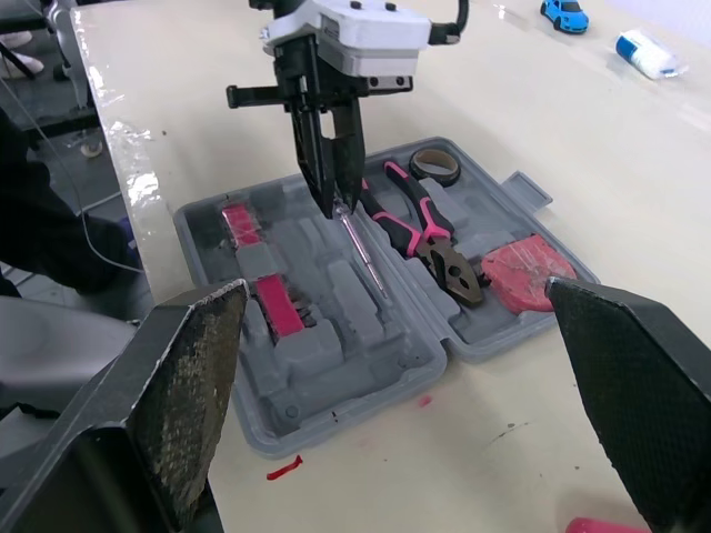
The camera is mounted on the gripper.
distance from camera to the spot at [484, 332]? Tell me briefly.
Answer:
About 27.0 centimetres from the camera.
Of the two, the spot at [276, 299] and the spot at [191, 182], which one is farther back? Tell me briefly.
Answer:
Looks like the spot at [191, 182].
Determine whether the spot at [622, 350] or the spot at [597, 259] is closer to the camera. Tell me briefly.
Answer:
The spot at [622, 350], by the look of it.
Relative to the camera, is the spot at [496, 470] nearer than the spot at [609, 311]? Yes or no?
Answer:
no
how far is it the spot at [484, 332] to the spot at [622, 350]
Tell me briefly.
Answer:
roughly 20.1 centimetres
